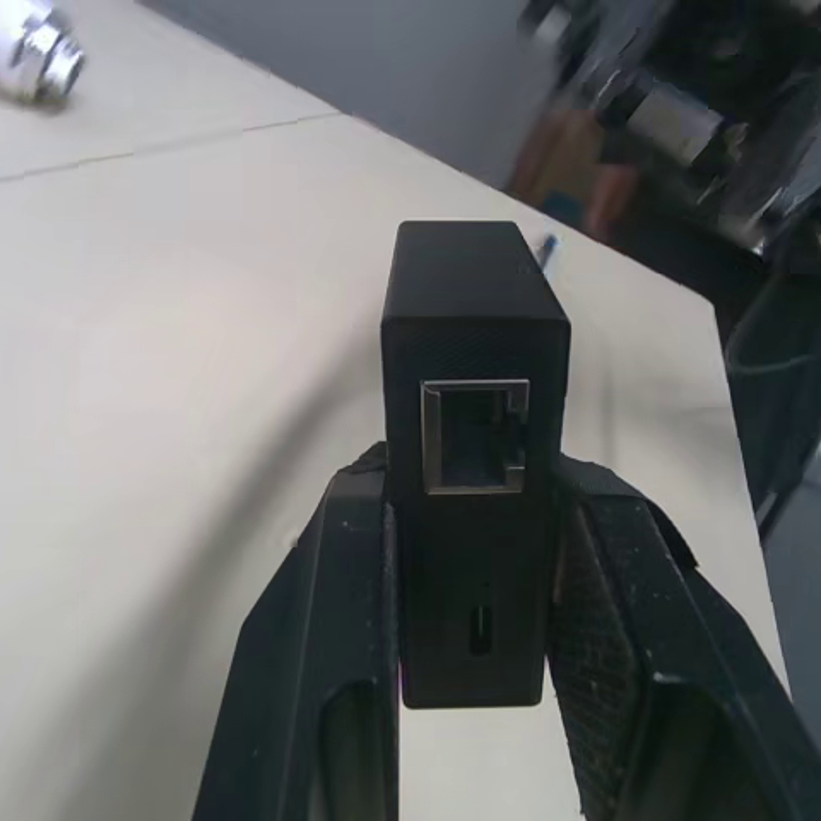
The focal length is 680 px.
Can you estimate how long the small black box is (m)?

0.076 m

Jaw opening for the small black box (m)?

0.019 m

